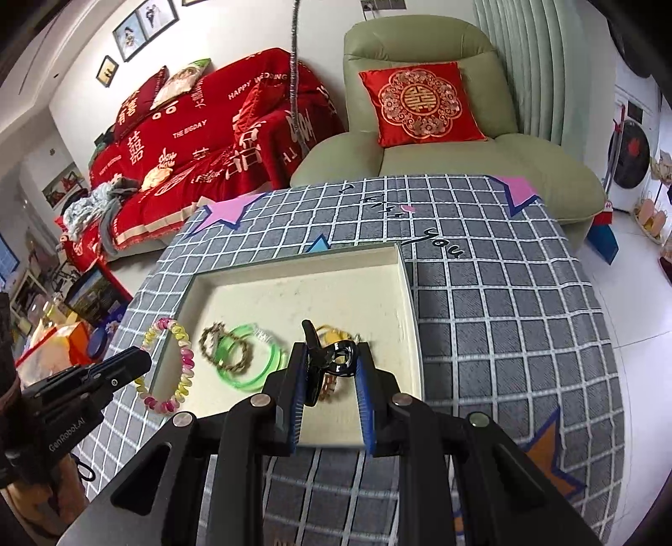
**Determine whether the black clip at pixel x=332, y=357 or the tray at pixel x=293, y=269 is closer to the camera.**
black clip

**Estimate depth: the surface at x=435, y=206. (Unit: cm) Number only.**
36.2

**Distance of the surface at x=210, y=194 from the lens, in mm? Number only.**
961

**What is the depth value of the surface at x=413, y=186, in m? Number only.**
0.406

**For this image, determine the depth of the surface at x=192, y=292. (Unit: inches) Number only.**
13.1

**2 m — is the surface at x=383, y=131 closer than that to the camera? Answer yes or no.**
Yes.

